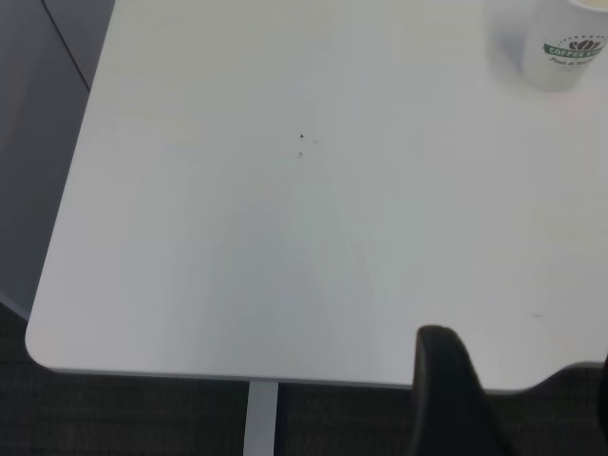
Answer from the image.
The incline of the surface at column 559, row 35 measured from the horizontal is 86°.
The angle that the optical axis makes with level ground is 63°.
